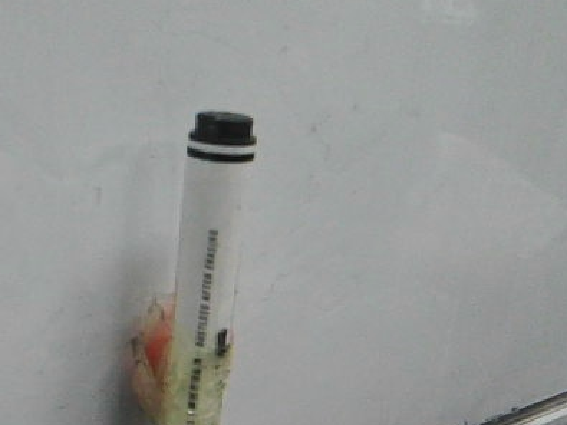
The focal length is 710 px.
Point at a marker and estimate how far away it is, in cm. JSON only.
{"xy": [220, 148], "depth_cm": 14.8}
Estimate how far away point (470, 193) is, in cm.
23.7
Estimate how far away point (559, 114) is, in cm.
24.6
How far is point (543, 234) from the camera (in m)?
0.27
